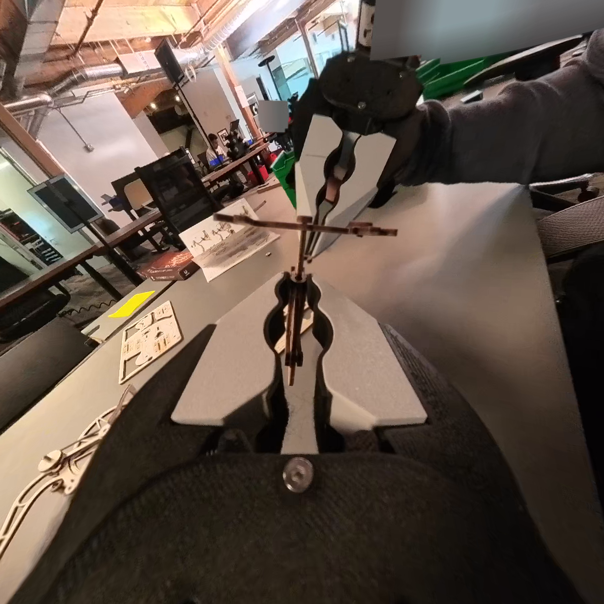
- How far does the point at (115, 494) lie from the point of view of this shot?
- 2.0 inches
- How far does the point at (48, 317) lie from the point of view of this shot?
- 85.9 inches
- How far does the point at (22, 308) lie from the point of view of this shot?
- 89.3 inches
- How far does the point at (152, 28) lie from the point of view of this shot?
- 187.9 inches
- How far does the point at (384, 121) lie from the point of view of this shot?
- 7.2 inches
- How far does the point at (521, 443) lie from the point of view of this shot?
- 5.0 inches
